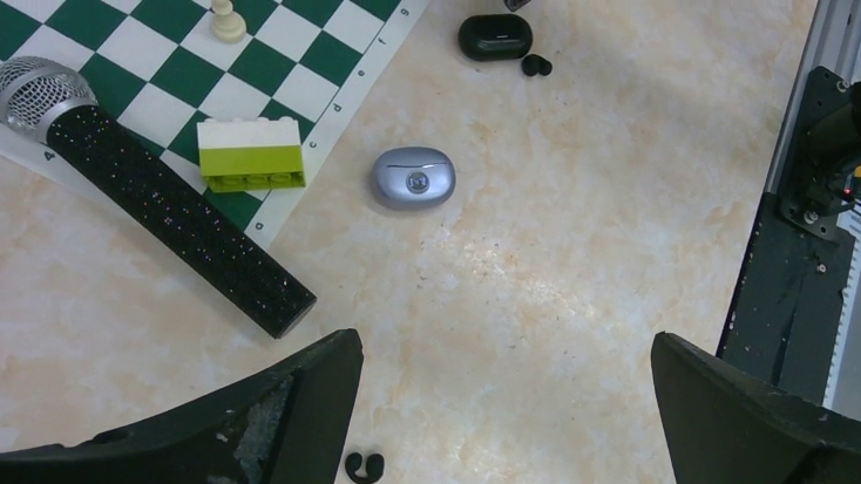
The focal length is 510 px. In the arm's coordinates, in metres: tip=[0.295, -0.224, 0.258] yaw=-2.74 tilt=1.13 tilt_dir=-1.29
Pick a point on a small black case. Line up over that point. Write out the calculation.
Small black case: pixel (495, 35)
Going straight down, the gripper lands at: (422, 382)
Error right in the picture ~ 0.046 m
Error up in the picture ~ 0.288 m
Picture right, in the arm's axes = (cos(yaw), sin(yaw)) = (cos(-2.74), sin(-2.74)) = (-0.920, -0.391)
Picture up, in the arm's axes = (-sin(yaw), cos(yaw)) = (0.391, -0.920)
Move = error right * picture right + error up * picture up = 0.046 * (-0.920, -0.391) + 0.288 * (0.391, -0.920) = (0.070, -0.283) m
Goal = tip + move = (0.295, -0.224) + (0.070, -0.283) = (0.365, -0.507) m
Distance to move = sqrt(0.070**2 + (-0.283)**2) = 0.292 m
Lined up before the move (within 0.02 m)? 0.292 >= 0.02, so no
